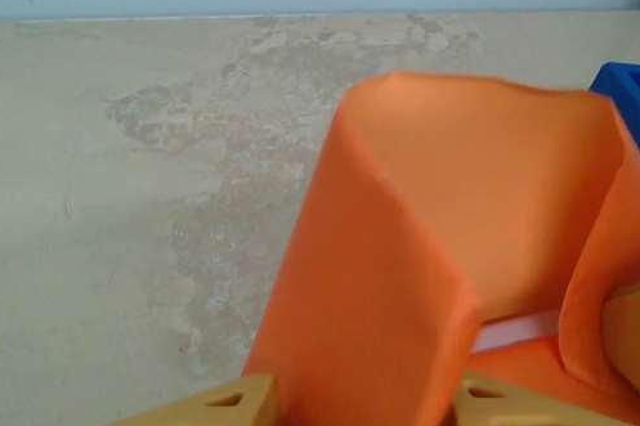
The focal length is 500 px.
Please find the distance between the bright orange matte paper sheet @ [471, 202] and the gripper's fingertips.
Options: 2.2 centimetres | 4.8 centimetres
4.8 centimetres
